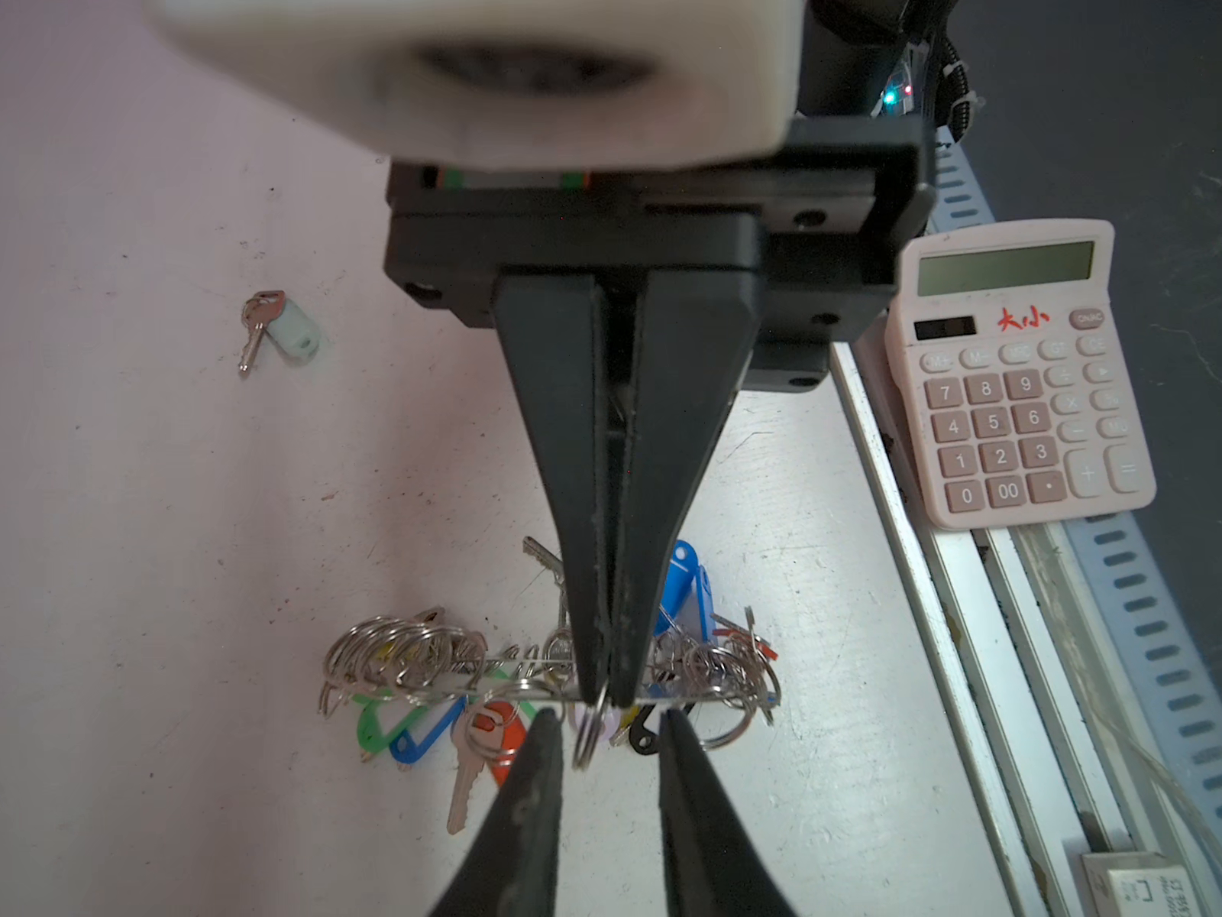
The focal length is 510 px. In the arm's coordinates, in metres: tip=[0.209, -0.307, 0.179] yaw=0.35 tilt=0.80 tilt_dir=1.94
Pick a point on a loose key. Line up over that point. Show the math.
Loose key: at (276, 331)
Where the gripper would land: (614, 676)
Gap right in the image ~ -0.203 m
Gap up in the image ~ 0.181 m
Image right, in the arm's axes = (cos(yaw), sin(yaw)) = (cos(0.35), sin(0.35)) = (0.939, 0.343)
Image up, in the arm's axes = (-sin(yaw), cos(yaw)) = (-0.343, 0.939)
Move = gap right * image right + gap up * image up = -0.203 * (0.939, 0.343) + 0.181 * (-0.343, 0.939) = (-0.253, 0.100) m
Target = tip + move = (0.209, -0.307) + (-0.253, 0.100) = (-0.044, -0.207) m
Distance to move = sqrt((-0.253)**2 + 0.100**2) = 0.272 m
Already lined up (within 0.02 m)? 0.272 >= 0.02, so no
